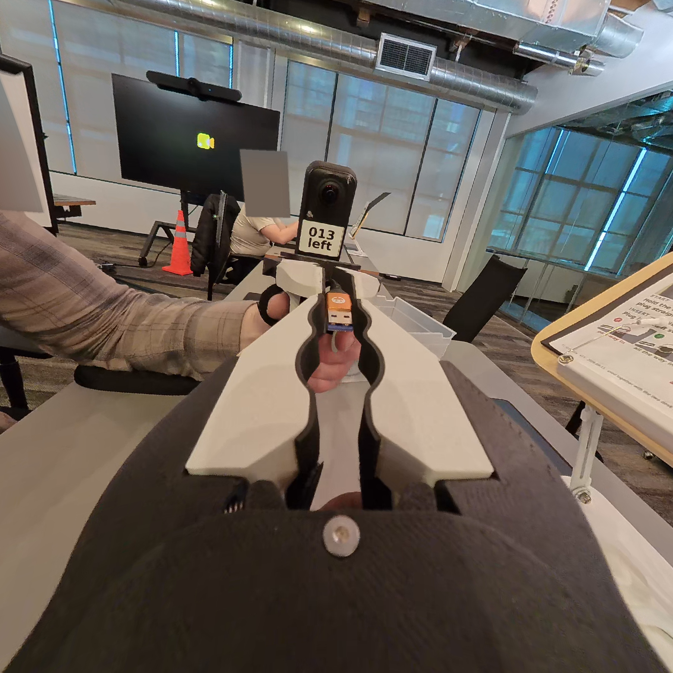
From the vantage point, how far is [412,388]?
3.30 inches

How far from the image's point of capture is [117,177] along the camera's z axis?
431.5 centimetres

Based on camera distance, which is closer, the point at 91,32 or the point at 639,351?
the point at 639,351

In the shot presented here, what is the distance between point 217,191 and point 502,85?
378.1 cm

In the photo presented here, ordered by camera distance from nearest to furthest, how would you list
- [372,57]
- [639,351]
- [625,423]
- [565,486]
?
[565,486] < [625,423] < [639,351] < [372,57]

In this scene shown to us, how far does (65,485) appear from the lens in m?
0.28

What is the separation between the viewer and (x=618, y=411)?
0.809 ft

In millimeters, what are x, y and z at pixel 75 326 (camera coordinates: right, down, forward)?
(-309, -12, 360)

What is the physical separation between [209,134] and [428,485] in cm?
406.1

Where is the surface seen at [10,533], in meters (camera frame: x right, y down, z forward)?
(-0.255, 0.154, 0.242)

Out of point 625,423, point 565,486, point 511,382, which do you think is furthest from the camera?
point 511,382

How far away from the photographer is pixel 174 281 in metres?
3.27

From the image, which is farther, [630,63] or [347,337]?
[630,63]

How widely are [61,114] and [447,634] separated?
6222 millimetres

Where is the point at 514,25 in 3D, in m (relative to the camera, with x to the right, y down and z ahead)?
(1.558, -2.706, 2.541)

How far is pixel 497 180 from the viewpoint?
458.6 cm

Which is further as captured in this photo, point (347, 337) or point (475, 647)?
point (347, 337)

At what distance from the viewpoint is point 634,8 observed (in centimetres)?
259.3

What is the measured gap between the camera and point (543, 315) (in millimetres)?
4445

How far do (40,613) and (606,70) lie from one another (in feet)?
15.77

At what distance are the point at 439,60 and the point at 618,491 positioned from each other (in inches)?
190.50

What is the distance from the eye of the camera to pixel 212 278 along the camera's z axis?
229.0 centimetres

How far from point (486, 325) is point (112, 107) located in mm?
5746
